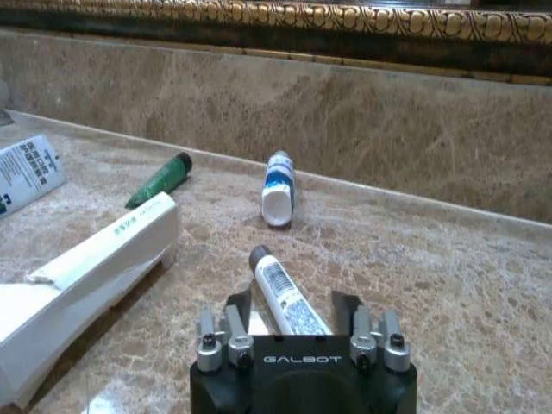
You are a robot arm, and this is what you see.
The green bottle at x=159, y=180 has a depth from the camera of 34.2 centimetres.
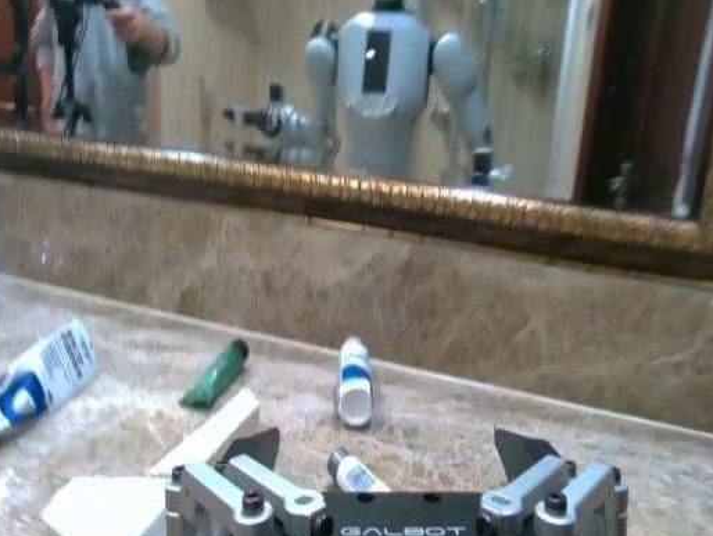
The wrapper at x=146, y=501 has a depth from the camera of 27.1 centimetres.
